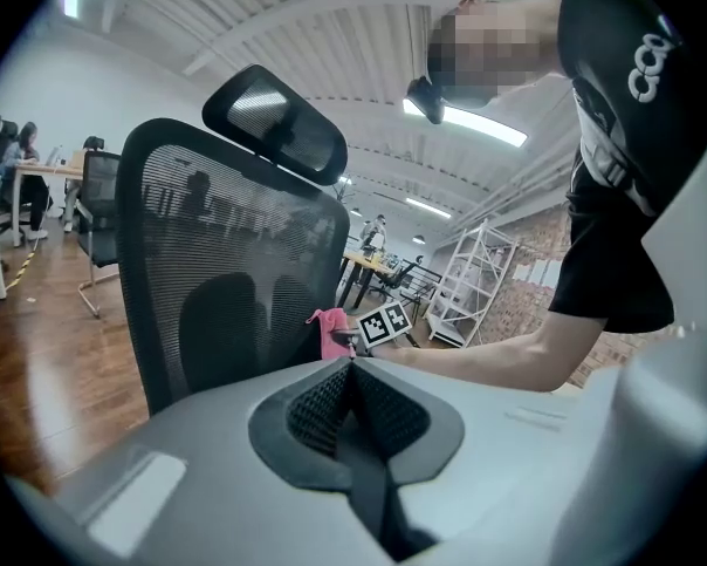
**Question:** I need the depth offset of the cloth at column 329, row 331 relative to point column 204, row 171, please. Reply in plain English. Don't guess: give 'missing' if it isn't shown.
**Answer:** The range offset of the cloth at column 329, row 331 beyond point column 204, row 171 is 0.26 m.

